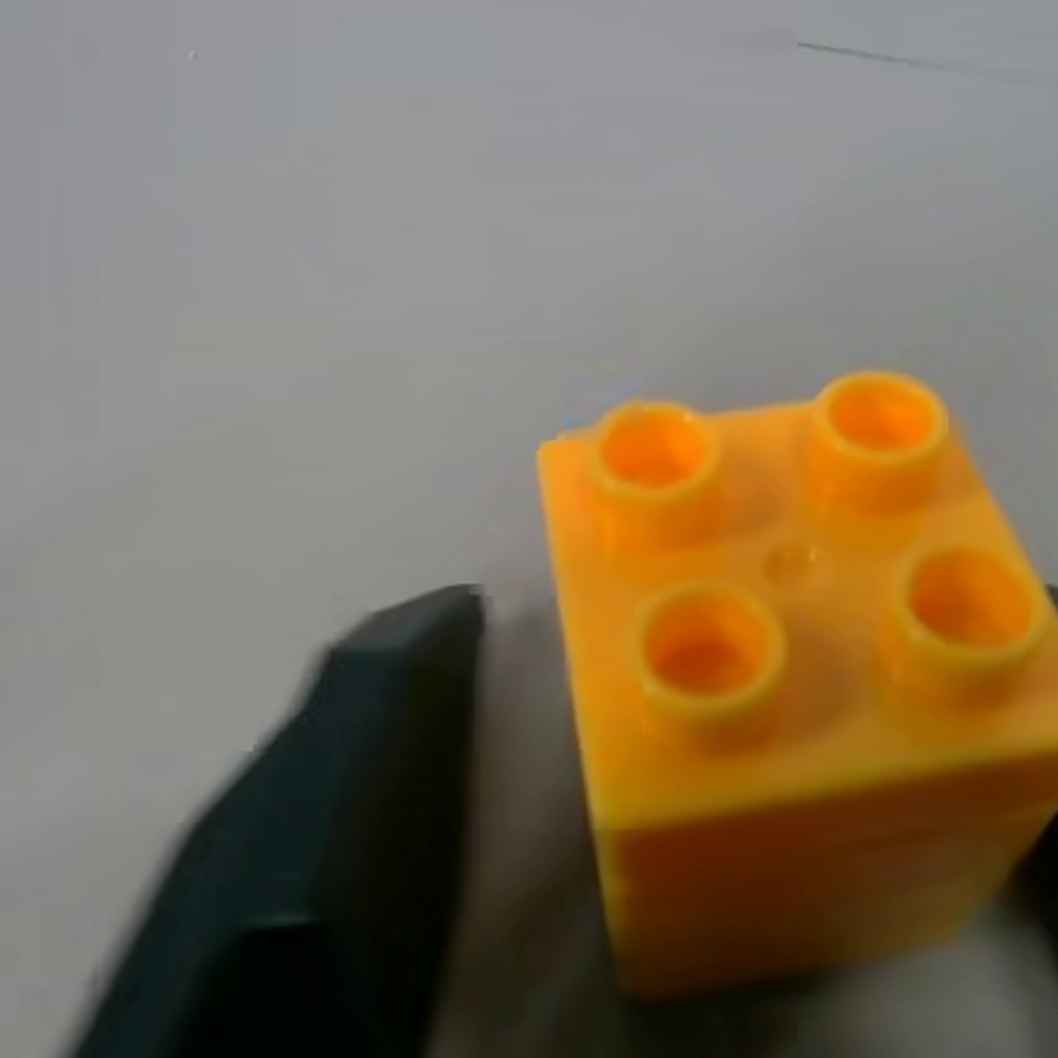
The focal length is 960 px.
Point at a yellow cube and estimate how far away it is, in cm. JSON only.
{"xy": [840, 704], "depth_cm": 6.5}
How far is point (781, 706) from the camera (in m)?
0.07
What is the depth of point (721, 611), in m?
0.07
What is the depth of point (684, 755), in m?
0.06
